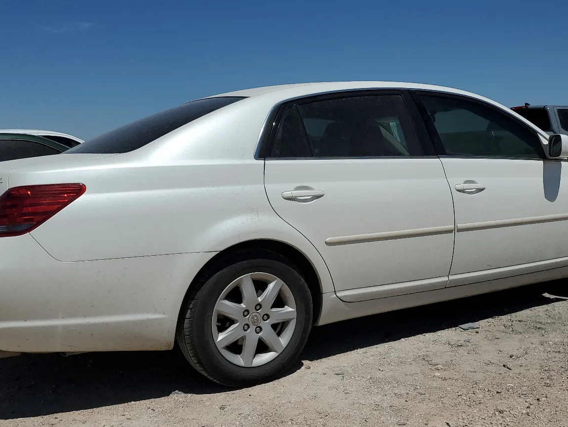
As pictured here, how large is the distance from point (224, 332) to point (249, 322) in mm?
144

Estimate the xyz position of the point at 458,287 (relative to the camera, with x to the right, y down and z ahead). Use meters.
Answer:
(1.15, 0.49, 4.12)

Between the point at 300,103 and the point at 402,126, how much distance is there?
0.74m

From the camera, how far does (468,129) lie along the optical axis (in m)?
4.32

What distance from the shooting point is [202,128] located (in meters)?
3.39

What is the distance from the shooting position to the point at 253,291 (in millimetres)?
3339

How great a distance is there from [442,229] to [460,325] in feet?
2.91

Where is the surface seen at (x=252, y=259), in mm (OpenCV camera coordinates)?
(-165, 238, 3320)

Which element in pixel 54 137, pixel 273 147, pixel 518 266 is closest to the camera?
pixel 273 147

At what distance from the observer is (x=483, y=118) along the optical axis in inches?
175

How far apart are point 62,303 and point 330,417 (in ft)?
4.48

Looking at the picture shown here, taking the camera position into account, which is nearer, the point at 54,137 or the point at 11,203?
the point at 11,203

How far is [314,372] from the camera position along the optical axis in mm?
3628

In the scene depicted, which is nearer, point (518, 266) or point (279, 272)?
point (279, 272)

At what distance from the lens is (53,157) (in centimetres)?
348

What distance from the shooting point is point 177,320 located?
3209 millimetres

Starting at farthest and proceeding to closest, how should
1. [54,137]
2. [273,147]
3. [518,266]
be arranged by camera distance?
[54,137] → [518,266] → [273,147]

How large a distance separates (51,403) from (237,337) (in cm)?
103

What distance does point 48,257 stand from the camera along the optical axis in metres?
2.93

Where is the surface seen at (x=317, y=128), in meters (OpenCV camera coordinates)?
(0.20, -0.49, 3.71)

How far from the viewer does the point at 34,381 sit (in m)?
3.62

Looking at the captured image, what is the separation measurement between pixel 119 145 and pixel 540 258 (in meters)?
2.98

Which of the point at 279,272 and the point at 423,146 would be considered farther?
the point at 423,146
